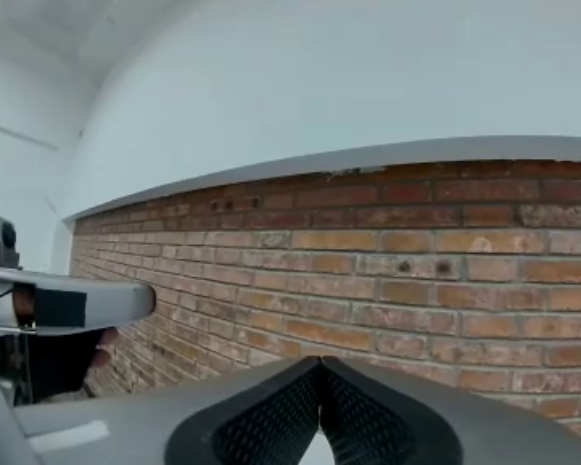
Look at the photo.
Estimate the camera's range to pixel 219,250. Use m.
roughly 0.806 metres
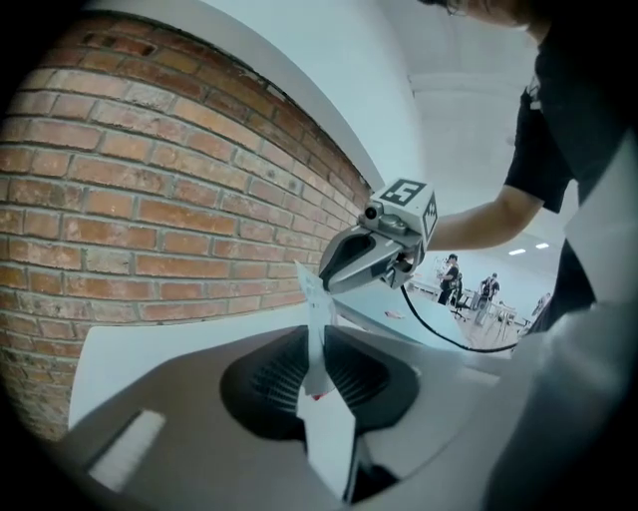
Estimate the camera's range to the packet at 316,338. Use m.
roughly 0.101 metres
